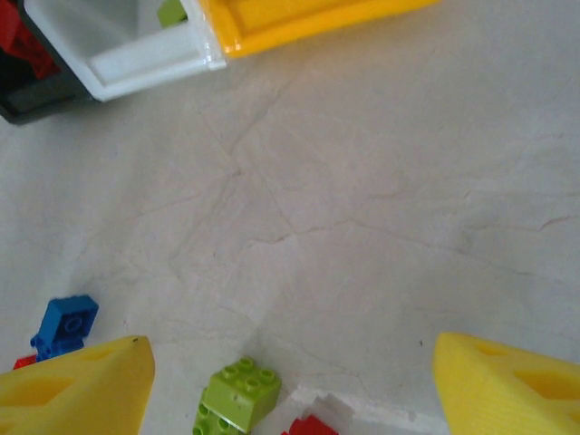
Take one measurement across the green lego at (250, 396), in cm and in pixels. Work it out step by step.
True span ~ 3.9 cm
Edges: (217, 373), (270, 410)
Span in the image = sqrt((270 - 217)**2 + (410 - 373)**2) = 65 px
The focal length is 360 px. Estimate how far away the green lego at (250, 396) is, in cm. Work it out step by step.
Depth = focal length * true span / span in the image = 360 * 3.9 / 65 = 21.6 cm
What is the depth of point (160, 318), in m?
0.27
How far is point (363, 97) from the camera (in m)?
0.20
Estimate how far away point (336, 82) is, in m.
0.21
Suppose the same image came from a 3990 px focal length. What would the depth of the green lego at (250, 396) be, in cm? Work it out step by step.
Depth = focal length * true span / span in the image = 3990 * 3.9 / 65 = 239.4 cm
